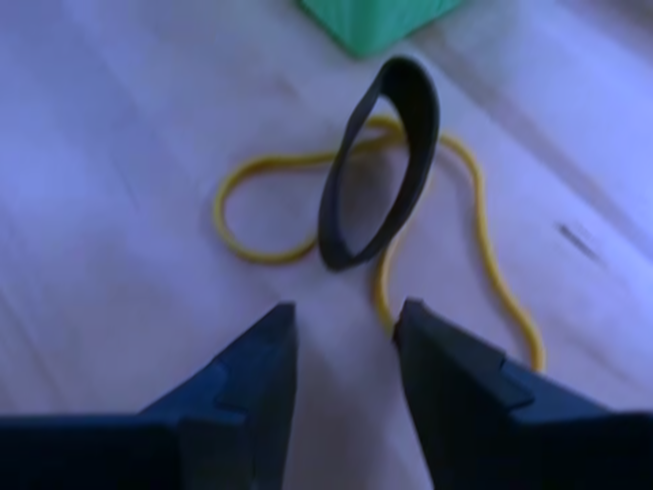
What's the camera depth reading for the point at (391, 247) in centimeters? The depth is 11.2 centimetres.
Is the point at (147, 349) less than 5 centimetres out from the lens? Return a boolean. False
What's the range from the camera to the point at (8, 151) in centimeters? Its depth is about 11.7 centimetres.
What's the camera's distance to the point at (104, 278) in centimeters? That's 10.5 centimetres.
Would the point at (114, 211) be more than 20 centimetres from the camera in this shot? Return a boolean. False
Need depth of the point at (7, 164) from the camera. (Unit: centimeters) 11.5 centimetres, roughly.
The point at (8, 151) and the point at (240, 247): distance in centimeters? Just about 7.1 centimetres.
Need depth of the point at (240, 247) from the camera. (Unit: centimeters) I'd say 10.9 centimetres.
